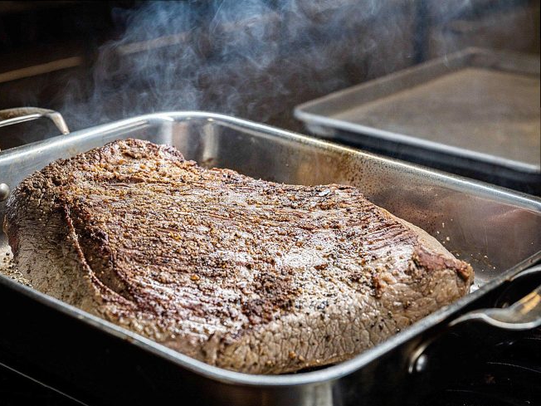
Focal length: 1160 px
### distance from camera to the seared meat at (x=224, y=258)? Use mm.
826 millimeters

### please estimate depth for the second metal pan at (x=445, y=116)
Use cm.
138.3 centimeters

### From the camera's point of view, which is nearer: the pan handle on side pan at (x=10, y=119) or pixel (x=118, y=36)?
the pan handle on side pan at (x=10, y=119)

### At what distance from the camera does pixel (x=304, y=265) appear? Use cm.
82.5 centimeters

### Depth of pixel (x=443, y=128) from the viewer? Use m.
1.343 meters

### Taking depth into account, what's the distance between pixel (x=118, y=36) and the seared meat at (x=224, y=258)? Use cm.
49.1 centimeters

